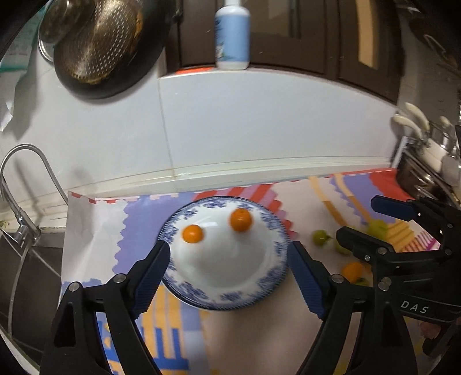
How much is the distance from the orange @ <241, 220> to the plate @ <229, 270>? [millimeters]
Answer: 81
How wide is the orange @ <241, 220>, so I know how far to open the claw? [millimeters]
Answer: 38
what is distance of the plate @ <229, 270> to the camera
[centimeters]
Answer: 24.1
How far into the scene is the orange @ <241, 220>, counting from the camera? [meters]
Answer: 0.282
